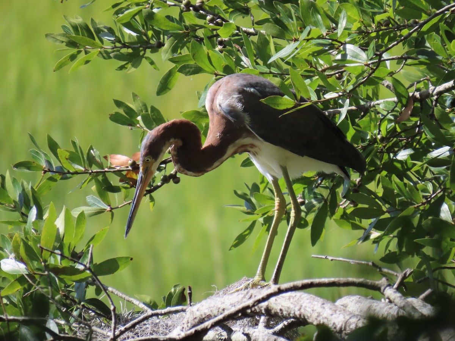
Estimate depth: point column 248, row 119. I need it in inches.
=> 34.8
Does the tricolored heron lie beyond 20 inches of the camera? Reply YES or NO.
=> YES.
Is point column 292, row 16 less than 20 inches out from the lens? Reply YES or NO.
=> NO.
Depth reading at point column 82, row 42 in inches?
=> 34.0
Is point column 236, row 130 nearer than 20 inches to the camera or not? Reply YES or NO.
=> NO.
